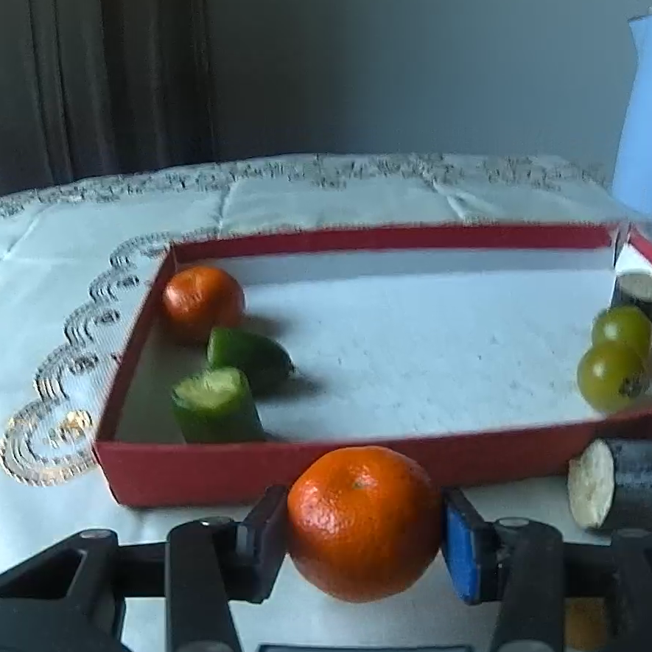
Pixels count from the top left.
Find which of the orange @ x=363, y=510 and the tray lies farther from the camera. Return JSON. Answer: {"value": "tray"}
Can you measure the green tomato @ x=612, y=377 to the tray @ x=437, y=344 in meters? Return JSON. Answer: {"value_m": 0.097}
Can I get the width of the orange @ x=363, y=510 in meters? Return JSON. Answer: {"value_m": 0.036}
